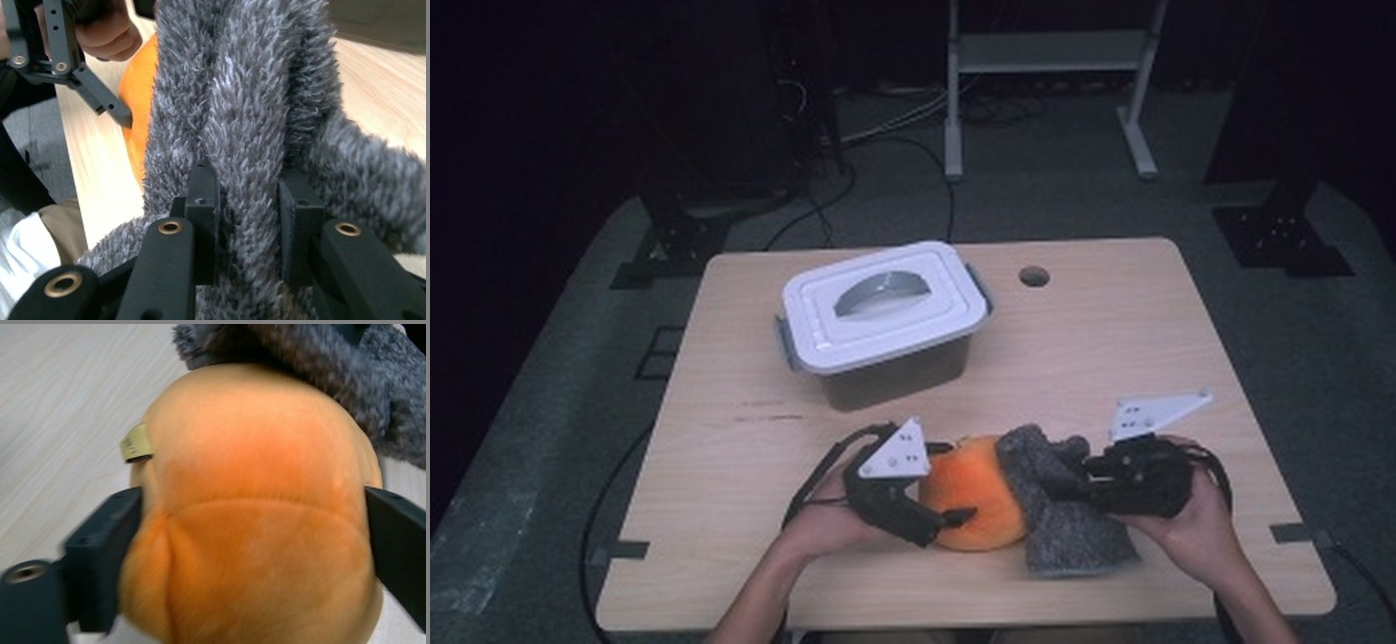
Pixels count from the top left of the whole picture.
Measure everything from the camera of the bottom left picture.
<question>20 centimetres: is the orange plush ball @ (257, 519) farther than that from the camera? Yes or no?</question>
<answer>no</answer>
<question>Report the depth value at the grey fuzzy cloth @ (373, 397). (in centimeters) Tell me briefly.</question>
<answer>About 11.5 centimetres from the camera.</answer>
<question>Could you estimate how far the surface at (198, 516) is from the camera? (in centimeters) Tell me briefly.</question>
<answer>Roughly 7.4 centimetres.</answer>
